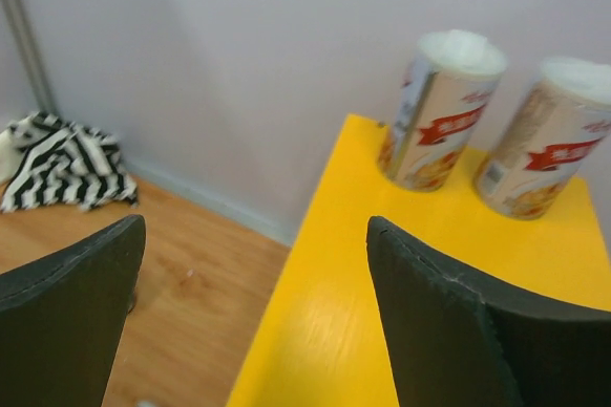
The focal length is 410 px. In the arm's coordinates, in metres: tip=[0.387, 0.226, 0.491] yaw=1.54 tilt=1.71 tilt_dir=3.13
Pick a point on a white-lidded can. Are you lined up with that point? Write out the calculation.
White-lidded can: at (561, 122)
Going straight down, the gripper lands at: (239, 374)
Error right in the image ≈ 0.212 m
Error up in the image ≈ 0.136 m
Image right, in the arm's axes = (cos(yaw), sin(yaw)) = (cos(1.54), sin(1.54)) = (0.031, 1.000)
Image up, in the arm's axes = (-sin(yaw), cos(yaw)) = (-1.000, 0.031)
Move = error right * image right + error up * image up = 0.212 * (0.031, 1.000) + 0.136 * (-1.000, 0.031) = (-0.129, 0.216) m
Target = tip + move = (0.387, 0.226) + (-0.129, 0.216) = (0.258, 0.442) m
Length of the move = sqrt((-0.129)^2 + 0.216^2) = 0.252 m
Lined up (within 0.02 m)? 0.252 >= 0.02, so no
